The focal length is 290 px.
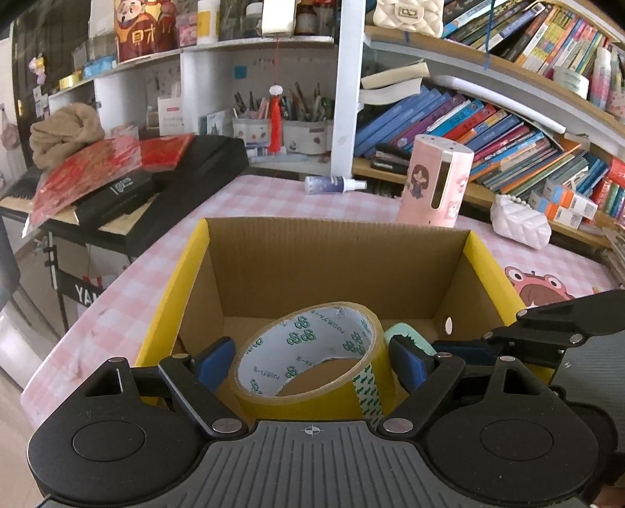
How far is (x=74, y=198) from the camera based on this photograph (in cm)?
43.9

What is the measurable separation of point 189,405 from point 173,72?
107.4 centimetres

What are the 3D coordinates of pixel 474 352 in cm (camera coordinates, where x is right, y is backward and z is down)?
(9.5, -15.0, 4.9)

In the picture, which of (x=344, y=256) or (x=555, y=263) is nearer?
(x=344, y=256)

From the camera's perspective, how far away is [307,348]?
0.17 m

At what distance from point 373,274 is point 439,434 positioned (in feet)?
0.70

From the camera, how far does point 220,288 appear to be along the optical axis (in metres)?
0.25

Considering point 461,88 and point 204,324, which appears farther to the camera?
point 461,88

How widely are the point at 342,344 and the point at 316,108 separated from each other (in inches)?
26.34

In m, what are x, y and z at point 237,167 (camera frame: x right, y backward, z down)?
(-0.165, -0.584, -0.218)

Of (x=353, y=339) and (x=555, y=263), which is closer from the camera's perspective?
(x=353, y=339)

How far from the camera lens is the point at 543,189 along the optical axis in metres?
0.48

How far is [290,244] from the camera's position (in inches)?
9.21

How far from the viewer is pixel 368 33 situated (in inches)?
14.94

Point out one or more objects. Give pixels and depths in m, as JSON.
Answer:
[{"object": "small spray bottle", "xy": [332, 184], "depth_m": 0.515}, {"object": "yellow cardboard box", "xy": [481, 270], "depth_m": 0.210}, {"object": "white quilted pouch", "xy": [522, 227], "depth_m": 0.422}, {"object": "pink cartoon cylinder", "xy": [434, 180], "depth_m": 0.315}]

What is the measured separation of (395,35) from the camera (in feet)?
1.20

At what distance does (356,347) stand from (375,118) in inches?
21.17

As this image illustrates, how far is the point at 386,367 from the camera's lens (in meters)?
0.12
